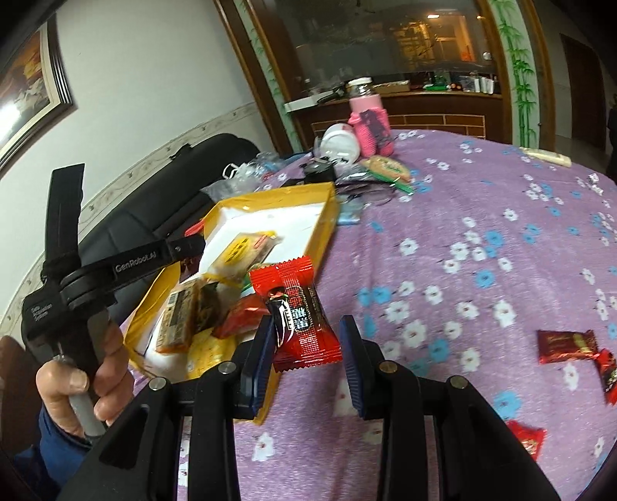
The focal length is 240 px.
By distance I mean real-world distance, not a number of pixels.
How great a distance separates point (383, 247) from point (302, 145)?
143.4 centimetres

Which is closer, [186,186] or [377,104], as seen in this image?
[377,104]

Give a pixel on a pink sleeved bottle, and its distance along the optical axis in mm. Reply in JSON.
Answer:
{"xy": [370, 123], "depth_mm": 394}

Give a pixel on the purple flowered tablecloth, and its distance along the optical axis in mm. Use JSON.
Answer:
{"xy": [482, 231], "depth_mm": 240}

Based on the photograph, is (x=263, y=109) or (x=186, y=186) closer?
(x=186, y=186)

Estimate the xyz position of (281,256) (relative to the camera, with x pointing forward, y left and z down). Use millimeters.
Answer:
(316, 35, -5)

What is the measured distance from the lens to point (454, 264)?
0.222m

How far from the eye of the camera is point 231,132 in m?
1.499

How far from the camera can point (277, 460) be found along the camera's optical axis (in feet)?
0.438

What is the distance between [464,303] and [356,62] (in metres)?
1.455

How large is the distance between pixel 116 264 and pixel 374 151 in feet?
1.666

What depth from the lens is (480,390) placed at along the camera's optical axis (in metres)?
0.127

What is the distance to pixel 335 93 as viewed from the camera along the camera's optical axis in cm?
115.6

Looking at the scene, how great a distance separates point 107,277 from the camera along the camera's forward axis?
0.331 ft

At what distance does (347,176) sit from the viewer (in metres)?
0.379

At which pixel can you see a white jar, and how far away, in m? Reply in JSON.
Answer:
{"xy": [339, 143], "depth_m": 0.453}

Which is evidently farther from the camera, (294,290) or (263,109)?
(263,109)

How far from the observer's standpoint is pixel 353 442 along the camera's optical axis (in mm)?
133

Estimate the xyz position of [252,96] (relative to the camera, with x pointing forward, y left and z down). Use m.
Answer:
(1.540, 0.448, -1.318)

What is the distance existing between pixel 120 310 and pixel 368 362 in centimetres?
116.8
